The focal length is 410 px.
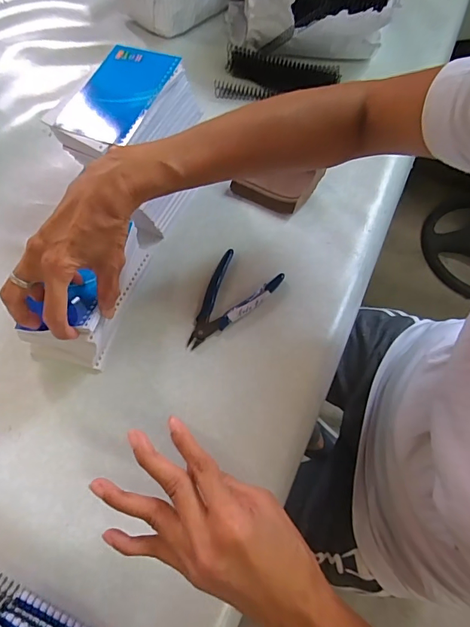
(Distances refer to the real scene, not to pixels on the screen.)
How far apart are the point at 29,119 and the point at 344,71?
455 mm

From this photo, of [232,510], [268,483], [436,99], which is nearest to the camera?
[232,510]

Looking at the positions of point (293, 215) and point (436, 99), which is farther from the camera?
point (293, 215)

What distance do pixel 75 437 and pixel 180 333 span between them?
0.14 metres

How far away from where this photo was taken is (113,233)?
0.32 m

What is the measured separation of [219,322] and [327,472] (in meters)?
0.29

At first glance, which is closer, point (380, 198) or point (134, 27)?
point (380, 198)

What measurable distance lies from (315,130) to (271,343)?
204mm

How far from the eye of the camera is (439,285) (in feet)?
4.94

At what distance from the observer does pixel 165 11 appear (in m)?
0.58

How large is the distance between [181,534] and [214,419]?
14.2 cm

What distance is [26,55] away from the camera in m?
0.61

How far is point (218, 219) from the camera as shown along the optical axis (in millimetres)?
493

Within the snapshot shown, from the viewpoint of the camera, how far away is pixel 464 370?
0.32 metres

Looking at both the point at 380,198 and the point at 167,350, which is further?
the point at 380,198

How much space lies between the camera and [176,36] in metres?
0.62

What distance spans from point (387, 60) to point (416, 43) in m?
0.05

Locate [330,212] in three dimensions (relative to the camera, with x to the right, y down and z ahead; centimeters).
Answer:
(11.6, -12.2, 49.6)

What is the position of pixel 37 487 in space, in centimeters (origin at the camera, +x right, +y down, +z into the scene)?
(-17.8, 15.7, 37.0)

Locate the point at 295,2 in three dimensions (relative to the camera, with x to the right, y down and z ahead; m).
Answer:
(0.076, -0.390, 0.514)

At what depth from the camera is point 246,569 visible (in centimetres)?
23.8

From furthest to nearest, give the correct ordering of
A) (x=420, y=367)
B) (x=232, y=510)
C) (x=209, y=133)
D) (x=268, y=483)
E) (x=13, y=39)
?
(x=13, y=39)
(x=420, y=367)
(x=268, y=483)
(x=209, y=133)
(x=232, y=510)

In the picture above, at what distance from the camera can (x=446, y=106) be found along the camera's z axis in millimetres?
289
